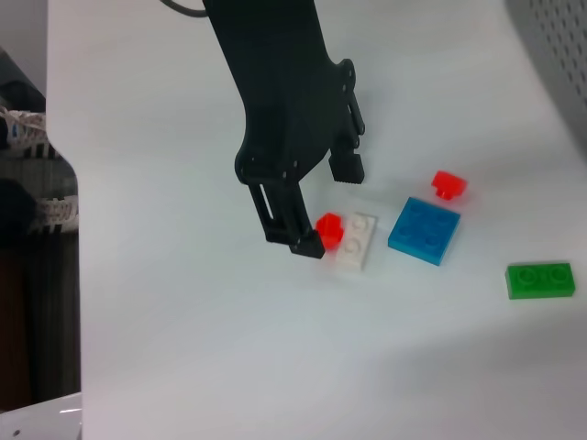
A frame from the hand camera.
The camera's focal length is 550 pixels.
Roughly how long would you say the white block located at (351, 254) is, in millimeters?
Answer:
33
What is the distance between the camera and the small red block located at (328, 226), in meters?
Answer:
0.324
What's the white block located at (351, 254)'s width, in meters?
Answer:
0.016
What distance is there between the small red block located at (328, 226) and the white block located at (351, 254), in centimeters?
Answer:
2.1
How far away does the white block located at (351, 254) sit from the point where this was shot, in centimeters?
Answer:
31.8
